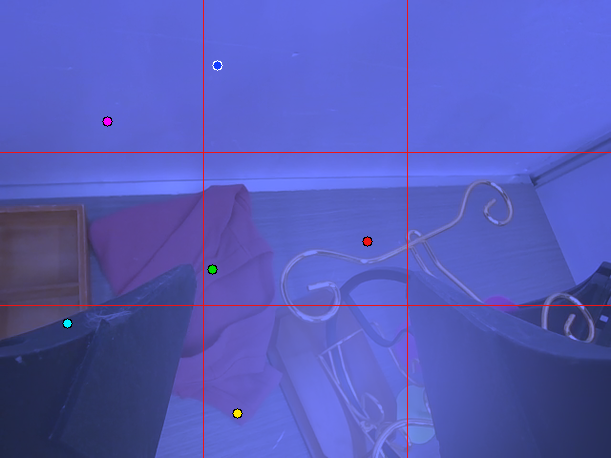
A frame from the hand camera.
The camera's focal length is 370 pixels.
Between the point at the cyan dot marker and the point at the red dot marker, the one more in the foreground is the point at the cyan dot marker.
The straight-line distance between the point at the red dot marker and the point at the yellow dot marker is 31.1 cm.
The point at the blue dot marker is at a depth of 34.6 cm.
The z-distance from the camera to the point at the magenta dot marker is 38.2 cm.
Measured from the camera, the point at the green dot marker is 45.8 cm away.
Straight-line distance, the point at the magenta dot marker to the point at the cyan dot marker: 35.8 cm.
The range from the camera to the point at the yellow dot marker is 42.8 cm.
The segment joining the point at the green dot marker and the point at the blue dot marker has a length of 23.3 cm.
